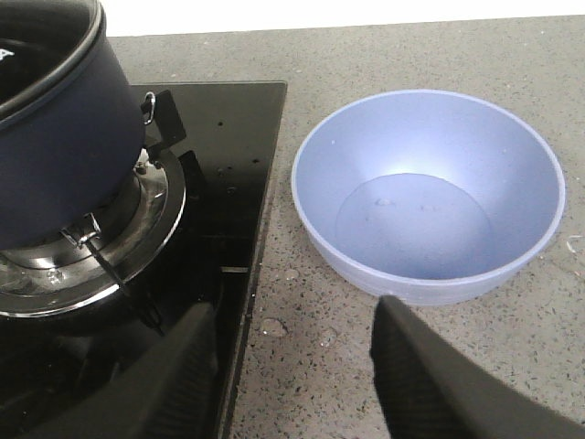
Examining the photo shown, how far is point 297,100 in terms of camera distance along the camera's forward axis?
42.8 centimetres

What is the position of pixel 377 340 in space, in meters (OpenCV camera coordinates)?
(0.020, 0.032, 0.110)

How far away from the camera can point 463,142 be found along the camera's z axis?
0.997 feet

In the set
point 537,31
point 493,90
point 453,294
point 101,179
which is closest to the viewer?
point 453,294

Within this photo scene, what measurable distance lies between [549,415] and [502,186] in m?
0.244

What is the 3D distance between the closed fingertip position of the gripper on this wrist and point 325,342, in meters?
0.167

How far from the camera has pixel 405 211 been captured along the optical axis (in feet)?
1.048

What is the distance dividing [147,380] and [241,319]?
217 mm

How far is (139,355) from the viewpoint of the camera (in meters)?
0.278

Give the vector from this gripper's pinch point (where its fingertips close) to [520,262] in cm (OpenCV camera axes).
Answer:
(10.4, -0.8, 9.2)

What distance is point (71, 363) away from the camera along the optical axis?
11.01 inches

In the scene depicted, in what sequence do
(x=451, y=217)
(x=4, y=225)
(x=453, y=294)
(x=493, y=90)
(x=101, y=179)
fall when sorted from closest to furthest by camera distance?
(x=453, y=294)
(x=4, y=225)
(x=101, y=179)
(x=451, y=217)
(x=493, y=90)

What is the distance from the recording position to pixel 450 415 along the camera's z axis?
0.066 metres

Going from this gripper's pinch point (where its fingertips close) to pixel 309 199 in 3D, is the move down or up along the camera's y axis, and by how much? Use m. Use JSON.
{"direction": "up", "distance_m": 0.038}

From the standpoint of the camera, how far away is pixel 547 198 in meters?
0.241

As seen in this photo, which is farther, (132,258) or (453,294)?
(132,258)

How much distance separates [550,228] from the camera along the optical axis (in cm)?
22.0

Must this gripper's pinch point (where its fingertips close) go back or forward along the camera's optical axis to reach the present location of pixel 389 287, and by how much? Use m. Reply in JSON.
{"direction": "forward", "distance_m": 0.106}

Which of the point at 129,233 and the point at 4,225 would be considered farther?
the point at 129,233

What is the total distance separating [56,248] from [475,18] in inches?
18.37

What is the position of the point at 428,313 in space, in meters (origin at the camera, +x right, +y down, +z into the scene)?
(0.082, 0.064, 0.279)

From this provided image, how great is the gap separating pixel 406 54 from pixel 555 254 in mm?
251

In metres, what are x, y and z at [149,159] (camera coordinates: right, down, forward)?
(-0.123, -0.042, 0.375)

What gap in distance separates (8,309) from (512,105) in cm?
41.9

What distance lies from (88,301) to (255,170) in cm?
15.5

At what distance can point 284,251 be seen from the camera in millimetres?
321

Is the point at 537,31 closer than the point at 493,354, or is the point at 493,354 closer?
the point at 493,354
